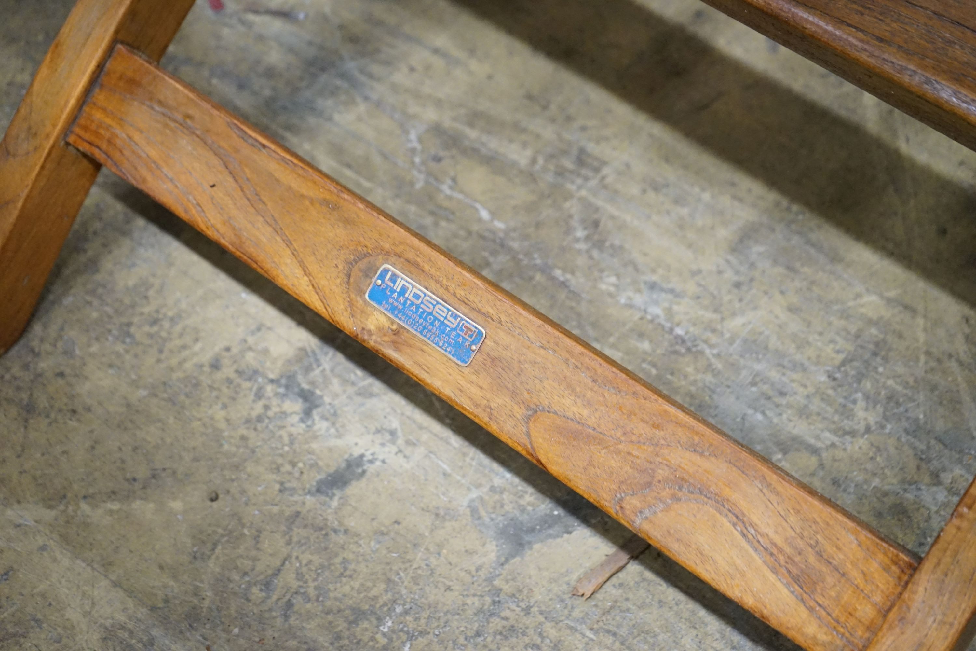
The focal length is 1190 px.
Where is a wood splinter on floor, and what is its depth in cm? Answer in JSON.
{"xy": [610, 566], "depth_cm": 51.9}
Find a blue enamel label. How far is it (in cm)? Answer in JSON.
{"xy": [426, 314], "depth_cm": 46.0}
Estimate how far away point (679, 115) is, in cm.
61.3
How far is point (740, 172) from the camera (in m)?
0.60
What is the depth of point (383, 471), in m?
0.54
